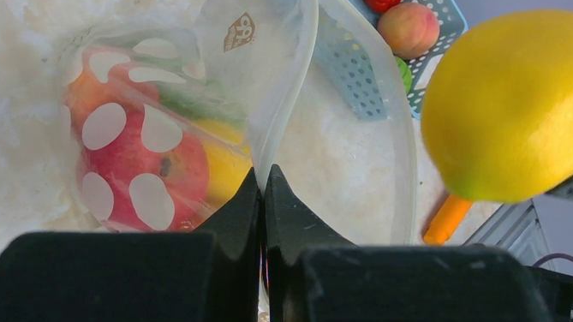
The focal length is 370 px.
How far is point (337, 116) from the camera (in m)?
0.471
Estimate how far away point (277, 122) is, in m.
0.138
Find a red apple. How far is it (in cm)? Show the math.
Location: (145, 170)
Opposite edges: (86, 160), (208, 176)
Span in pixels = sqrt((208 - 86)^2 + (176 - 160)^2) = 123 px
True span ≈ 7.0 cm
Depth = focal length * true span / span in pixels = 370 * 7.0 / 123 = 21.1 cm
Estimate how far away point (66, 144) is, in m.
0.299
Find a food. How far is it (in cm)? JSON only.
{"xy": [522, 112], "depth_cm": 12.4}
